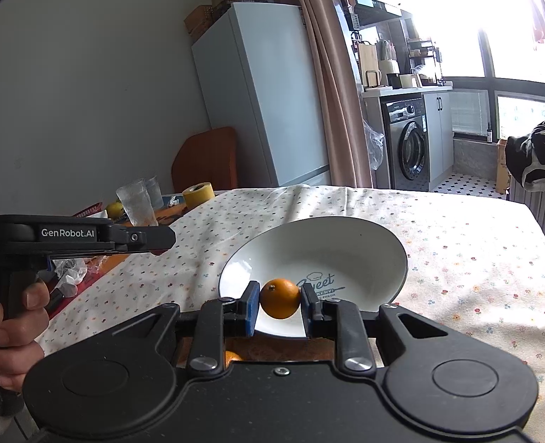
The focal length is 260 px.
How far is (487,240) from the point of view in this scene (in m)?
0.27

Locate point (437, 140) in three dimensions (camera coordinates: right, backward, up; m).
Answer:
(1.428, -1.883, 0.715)

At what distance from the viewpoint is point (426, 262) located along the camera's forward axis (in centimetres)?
27.6

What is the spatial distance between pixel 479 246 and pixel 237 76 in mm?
1096

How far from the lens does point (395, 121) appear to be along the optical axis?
149.1cm

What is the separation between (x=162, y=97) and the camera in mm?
1229

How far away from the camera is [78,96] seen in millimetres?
945

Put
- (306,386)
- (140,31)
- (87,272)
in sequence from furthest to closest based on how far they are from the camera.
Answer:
(140,31) > (87,272) > (306,386)

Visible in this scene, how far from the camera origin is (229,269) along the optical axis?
30.6 centimetres

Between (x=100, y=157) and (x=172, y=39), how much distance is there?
771 millimetres

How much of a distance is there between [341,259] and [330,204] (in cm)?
19.4

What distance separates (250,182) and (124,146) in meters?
0.70

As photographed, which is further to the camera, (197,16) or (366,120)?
(366,120)

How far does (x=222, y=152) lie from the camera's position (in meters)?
1.20

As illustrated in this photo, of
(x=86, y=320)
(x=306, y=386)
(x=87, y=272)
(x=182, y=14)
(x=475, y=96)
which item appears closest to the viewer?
(x=306, y=386)

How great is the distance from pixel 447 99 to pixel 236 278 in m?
2.62

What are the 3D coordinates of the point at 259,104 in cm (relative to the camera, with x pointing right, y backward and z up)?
(-5.4, -100.3, 47.7)

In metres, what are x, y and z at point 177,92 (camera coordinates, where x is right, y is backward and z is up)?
(-0.534, -1.271, 0.716)

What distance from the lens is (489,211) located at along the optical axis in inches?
12.64

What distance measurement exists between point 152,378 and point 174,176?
1442 millimetres

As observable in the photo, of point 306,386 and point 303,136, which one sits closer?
point 306,386

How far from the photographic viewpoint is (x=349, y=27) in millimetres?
1267

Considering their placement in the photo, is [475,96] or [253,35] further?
[475,96]
